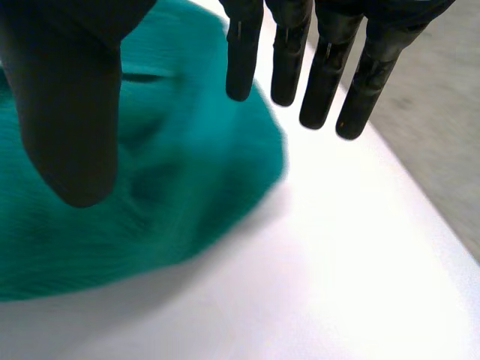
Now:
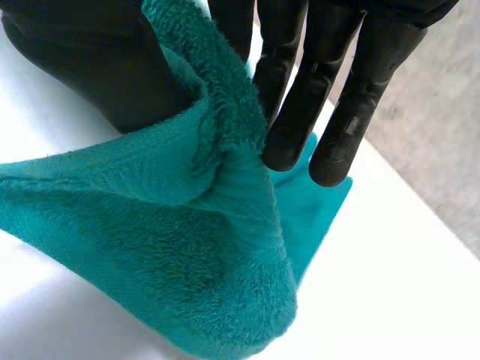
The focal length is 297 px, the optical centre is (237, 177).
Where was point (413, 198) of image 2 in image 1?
[415, 187]
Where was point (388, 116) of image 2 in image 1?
[398, 107]
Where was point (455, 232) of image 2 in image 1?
[451, 223]
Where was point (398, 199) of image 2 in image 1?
[400, 186]
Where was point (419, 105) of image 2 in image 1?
[430, 97]
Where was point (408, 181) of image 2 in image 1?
[411, 171]
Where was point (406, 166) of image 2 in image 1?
[411, 157]
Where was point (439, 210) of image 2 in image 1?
[438, 201]
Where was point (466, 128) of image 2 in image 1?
[473, 123]
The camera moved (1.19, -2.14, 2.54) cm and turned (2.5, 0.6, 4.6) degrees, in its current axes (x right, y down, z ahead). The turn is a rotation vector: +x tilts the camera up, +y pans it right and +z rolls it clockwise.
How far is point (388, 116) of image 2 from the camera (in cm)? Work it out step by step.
Match in image 1: (398, 107)
Lens distortion: small
Without the rotation = (398, 107) rotated by (-2.5, -0.6, -4.6) degrees = (387, 109)
Parallax in y = 109 - 116 = -7 px, too small to triangulate
Depth by eye ≈ 56.4 cm
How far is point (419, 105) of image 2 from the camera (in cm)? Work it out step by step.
Match in image 1: (430, 97)
Lens distortion: small
Without the rotation = (430, 97) rotated by (-2.5, -0.6, -4.6) degrees = (417, 96)
Parallax in y = 96 - 105 = -9 px, too small to triangulate
Depth by eye ≈ 52.8 cm
